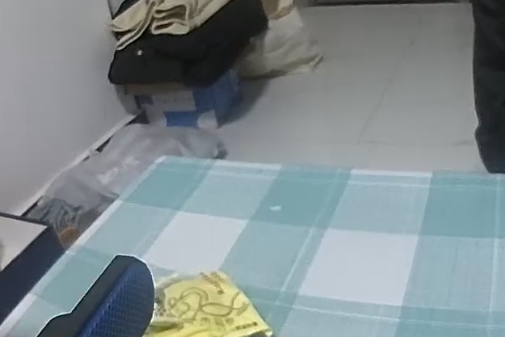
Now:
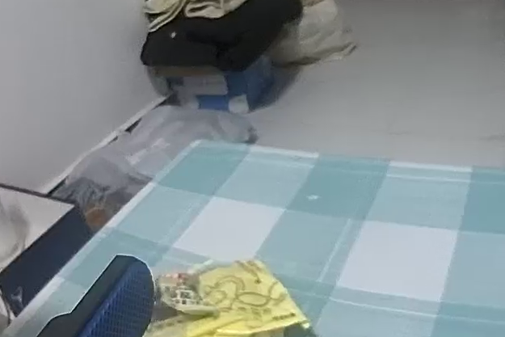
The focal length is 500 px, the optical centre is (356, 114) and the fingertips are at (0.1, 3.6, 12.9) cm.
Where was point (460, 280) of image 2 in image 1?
[422, 284]
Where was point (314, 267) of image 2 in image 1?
[278, 277]
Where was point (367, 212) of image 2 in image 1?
[329, 221]
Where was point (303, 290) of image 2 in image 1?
[268, 299]
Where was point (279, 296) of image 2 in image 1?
[242, 306]
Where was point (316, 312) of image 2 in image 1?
[280, 320]
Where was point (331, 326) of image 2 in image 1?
[295, 333]
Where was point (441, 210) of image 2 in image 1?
[401, 215]
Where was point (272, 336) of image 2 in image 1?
out of view
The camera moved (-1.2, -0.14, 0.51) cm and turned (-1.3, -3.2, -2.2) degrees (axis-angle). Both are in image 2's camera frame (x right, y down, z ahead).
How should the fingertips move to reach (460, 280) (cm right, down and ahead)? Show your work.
Match in image 1: (422, 284)
Lens distortion: too large to triangulate
Estimated depth ≈ 31.7 cm
Right of the camera ≈ 6.9 cm
Down from the camera ≈ 11.1 cm
Offset = (right, down, depth) - fingertips = (6.9, 11.1, 31.7) - (0.1, 3.6, 12.9) = (6.8, 7.5, 18.8) cm
Between the fingers? no
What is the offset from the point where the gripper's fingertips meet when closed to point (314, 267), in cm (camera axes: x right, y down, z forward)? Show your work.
Match in image 1: (278, 277)
Lens distortion: too large to triangulate
Estimated depth ≈ 34.5 cm
Right of the camera ≈ -3.0 cm
Down from the camera ≈ 10.9 cm
Offset = (right, down, depth) - fingertips = (-3.0, 10.9, 34.5) - (0.1, 3.6, 12.9) = (-3.1, 7.3, 21.6) cm
Between the fingers? no
